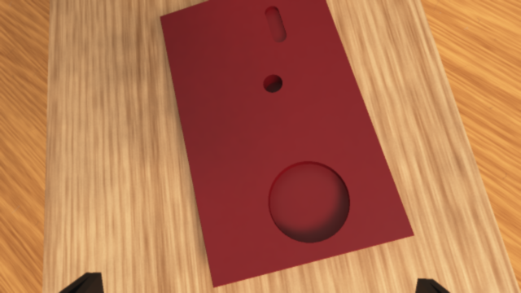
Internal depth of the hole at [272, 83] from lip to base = 11 mm
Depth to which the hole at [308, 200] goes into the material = 8 mm
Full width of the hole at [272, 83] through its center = 12 mm
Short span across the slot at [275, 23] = 9 mm
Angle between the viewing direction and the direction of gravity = 18°
